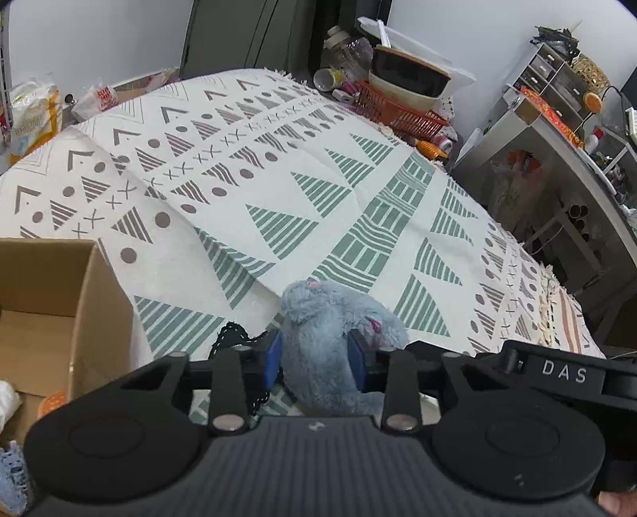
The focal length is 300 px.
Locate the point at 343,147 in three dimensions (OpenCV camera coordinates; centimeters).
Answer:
(4.1, -17.3, 41.0)

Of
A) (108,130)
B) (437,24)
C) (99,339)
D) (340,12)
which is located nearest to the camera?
(99,339)

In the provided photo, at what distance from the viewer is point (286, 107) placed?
42.8 centimetres

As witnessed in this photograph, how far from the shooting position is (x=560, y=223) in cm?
61.2

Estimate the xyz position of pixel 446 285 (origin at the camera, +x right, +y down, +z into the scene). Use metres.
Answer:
(0.150, 0.023, 0.315)

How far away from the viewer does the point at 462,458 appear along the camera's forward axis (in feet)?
0.146

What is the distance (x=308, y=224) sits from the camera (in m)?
0.306

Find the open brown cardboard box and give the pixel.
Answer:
(52, 318)

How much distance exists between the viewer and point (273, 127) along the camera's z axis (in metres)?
0.386

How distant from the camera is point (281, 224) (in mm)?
296

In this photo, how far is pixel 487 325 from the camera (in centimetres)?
31.2

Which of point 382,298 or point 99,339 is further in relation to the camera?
point 382,298

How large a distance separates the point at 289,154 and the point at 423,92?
11.99 inches

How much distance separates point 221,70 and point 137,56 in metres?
0.416

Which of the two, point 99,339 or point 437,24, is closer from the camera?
point 99,339

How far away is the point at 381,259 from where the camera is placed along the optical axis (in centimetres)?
30.5

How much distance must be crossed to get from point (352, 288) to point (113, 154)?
0.308 m

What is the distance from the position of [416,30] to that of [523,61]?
0.342m
